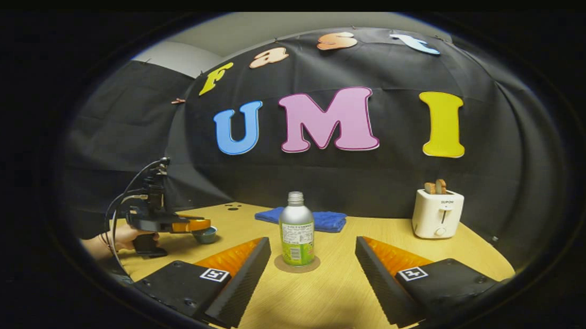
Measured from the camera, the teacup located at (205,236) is 34.6 centimeters away.
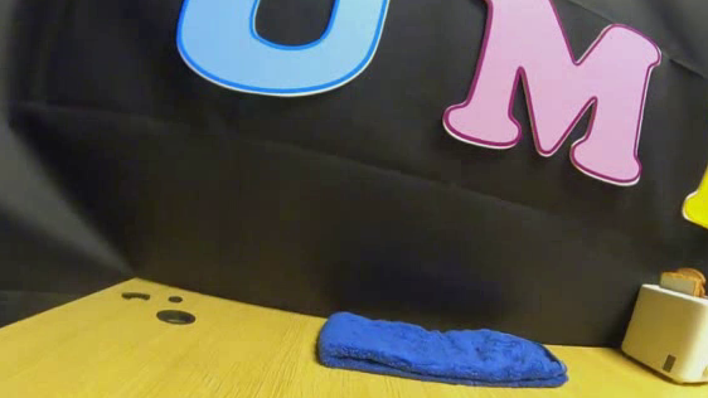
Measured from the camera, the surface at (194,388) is 33.3 centimeters away.
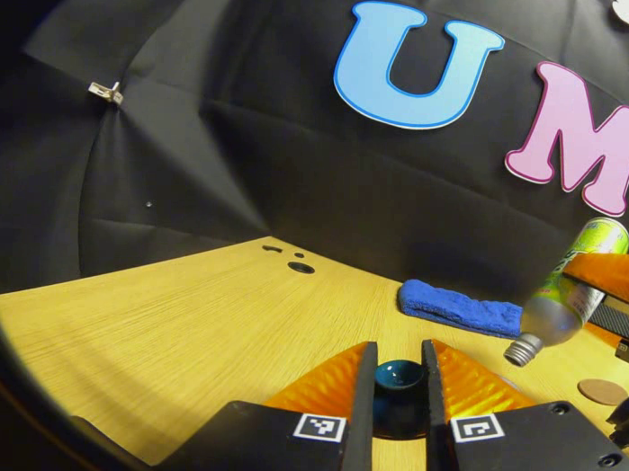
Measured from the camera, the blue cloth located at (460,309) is 51.4 centimeters away.
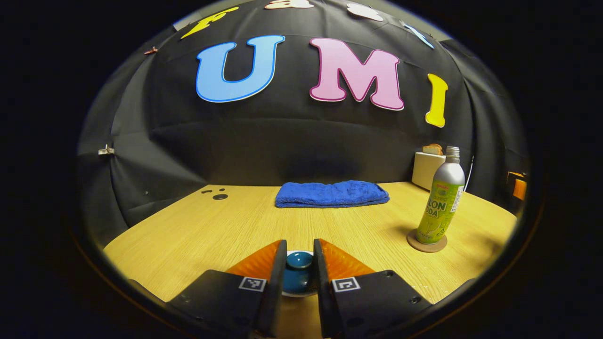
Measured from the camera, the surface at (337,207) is 41.0 centimeters away.
